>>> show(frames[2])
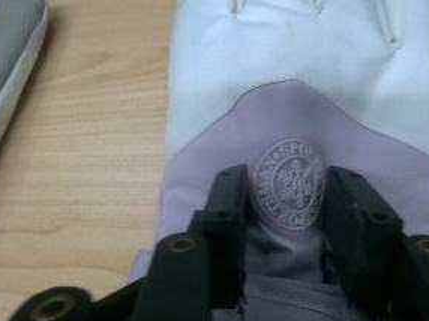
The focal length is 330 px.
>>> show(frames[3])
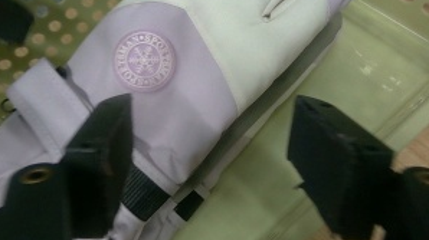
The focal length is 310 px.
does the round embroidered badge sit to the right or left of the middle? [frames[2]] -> right
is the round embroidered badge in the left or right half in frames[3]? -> left
